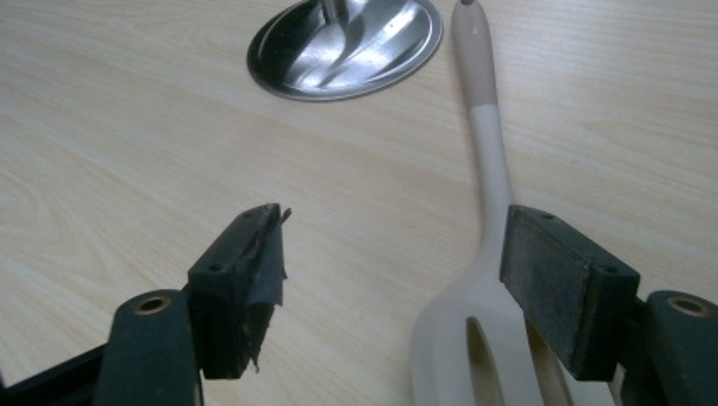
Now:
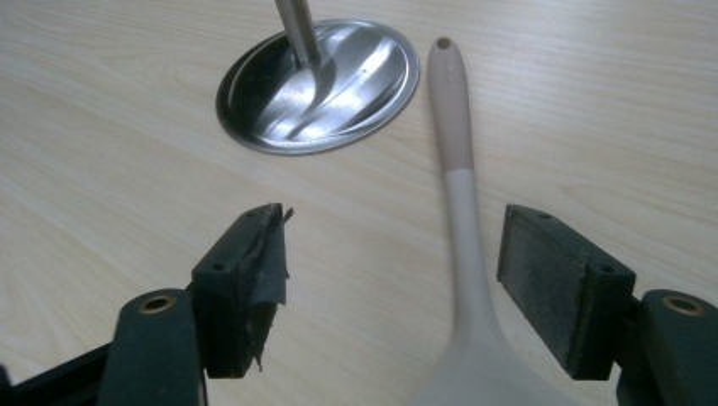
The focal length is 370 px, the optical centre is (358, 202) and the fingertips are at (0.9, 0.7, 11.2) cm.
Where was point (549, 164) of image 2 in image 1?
[571, 105]
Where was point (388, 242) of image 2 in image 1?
[416, 172]
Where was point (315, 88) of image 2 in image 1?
[344, 41]
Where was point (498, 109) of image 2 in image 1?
[521, 59]
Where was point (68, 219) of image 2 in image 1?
[108, 159]
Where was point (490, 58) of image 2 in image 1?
[511, 17]
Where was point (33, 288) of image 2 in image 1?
[77, 216]
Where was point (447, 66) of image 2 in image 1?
[471, 22]
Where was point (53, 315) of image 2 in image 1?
[98, 238]
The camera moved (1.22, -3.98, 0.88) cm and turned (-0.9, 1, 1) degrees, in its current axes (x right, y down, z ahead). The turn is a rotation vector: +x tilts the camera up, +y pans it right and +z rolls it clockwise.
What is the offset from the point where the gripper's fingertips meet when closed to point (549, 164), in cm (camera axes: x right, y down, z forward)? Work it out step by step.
Match in image 1: (571, 105)
Lens distortion: small
Corrected for the turn = (571, 105) rotated by (0.9, -1, -1) degrees = (562, 96)
Parallax in y = 96 − 164 = -68 px
Pixels from centre = 96 − 202 = -106 px
Depth = (focal length × move down − pixels from centre × move ahead) ÷ parallax = (370 × (-3.98) − (-106) × 0.88) ÷ (-68) = (-1472.6 − (-93.28)) ÷ (-68) = -1379.32 ÷ (-68) = 20.3 cm
Right of the camera = (x − centre x) × depth ÷ focal length = (549 − 358) × 20.3 ÷ 370 = 10.5 cm
Down from the camera = (y − centre y) × depth ÷ focal length = (164 − 202) × 20.3 ÷ 370 = -2.1 cm
Offset = (right, down, depth) − fingertips = (10.5, -2.1, 20.3) − (0.9, 0.7, 11.2) = (9.6, -2.8, 9.1) cm
If I closed now, would that point be between the fingertips? no
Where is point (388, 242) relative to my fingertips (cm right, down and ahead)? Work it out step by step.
Match in image 1: (416, 172)
Lens distortion: small
Corrected for the turn = (416, 172) rotated by (0.9, -1, -1) degrees = (409, 165)
Parallax in y = 165 − 242 = -77 px
Pixels from centre = 165 − 202 = -37 px
Depth = (focal length × move down − pixels from centre × move ahead) ÷ parallax = (370 × (-3.98) − (-37) × 0.88) ÷ (-77) = (-1472.6 − (-32.56)) ÷ (-77) = -1440.04 ÷ (-77) = 18.7 cm
Right of the camera = (x − centre x) × depth ÷ focal length = (388 − 358) × 18.7 ÷ 370 = 1.5 cm
Down from the camera = (y − centre y) × depth ÷ focal length = (242 − 202) × 18.7 ÷ 370 = 2.0 cm
Offset = (right, down, depth) − fingertips = (1.5, 2.0, 18.7) − (0.9, 0.7, 11.2) = (0.6, 1.3, 7.5) cm
If I closed now, would that point be between the fingertips? no
